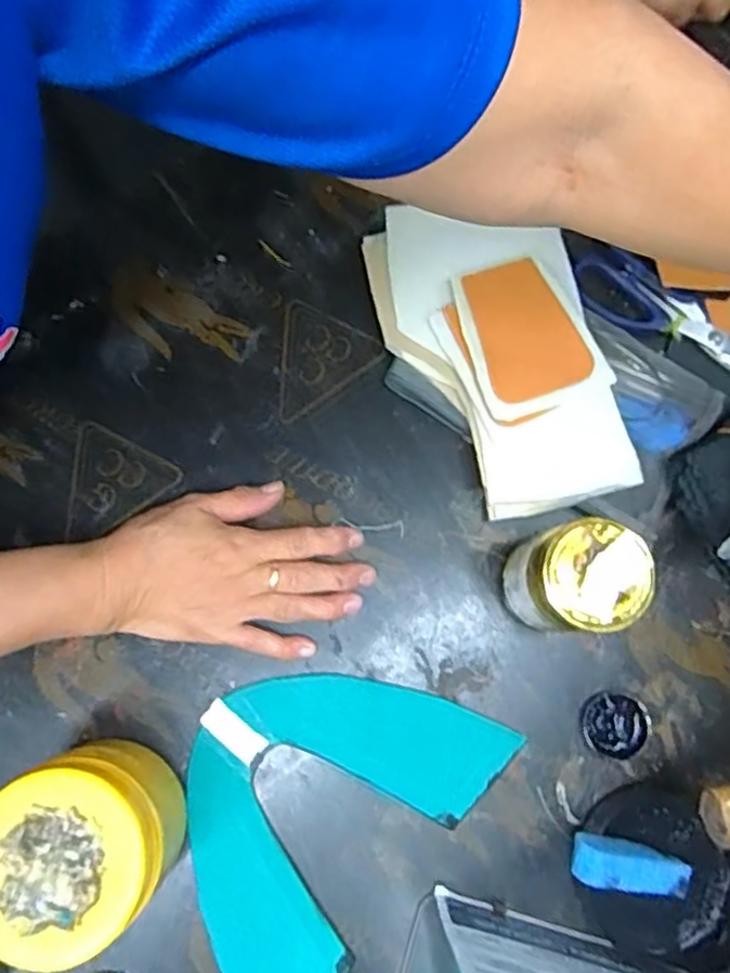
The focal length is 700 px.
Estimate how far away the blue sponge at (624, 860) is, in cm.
40.4
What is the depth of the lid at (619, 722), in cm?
45.7
